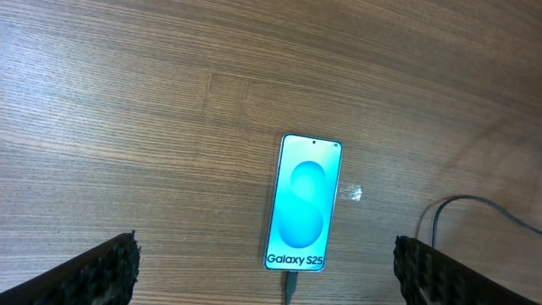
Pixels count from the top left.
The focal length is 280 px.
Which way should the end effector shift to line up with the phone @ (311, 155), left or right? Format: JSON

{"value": "right"}

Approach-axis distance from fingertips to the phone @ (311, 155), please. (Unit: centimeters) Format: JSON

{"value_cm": 19}

